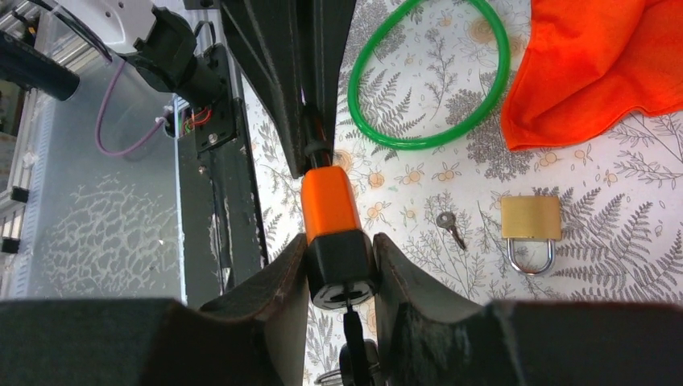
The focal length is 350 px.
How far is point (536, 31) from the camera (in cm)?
36.7
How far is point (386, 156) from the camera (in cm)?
40.3
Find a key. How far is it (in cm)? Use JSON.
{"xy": [447, 217], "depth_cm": 35.3}
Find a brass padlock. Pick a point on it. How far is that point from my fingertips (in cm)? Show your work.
Where the fingertips would meet: pixel (342, 239), depth ≈ 14.9 cm
Brass padlock: pixel (530, 212), depth ≈ 30.9 cm
Ahead = object depth - fingertip depth = 30.9 - 14.9 = 16.0 cm
Right of the fingertips ≈ 16.6 cm
Down from the fingertips ≈ -0.4 cm
Straight-line distance = sqrt(ahead^2 + right^2 + down^2) = sqrt(16.0^2 + 16.6^2 + (-0.4)^2) = 23.1 cm
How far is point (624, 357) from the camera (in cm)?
3.1
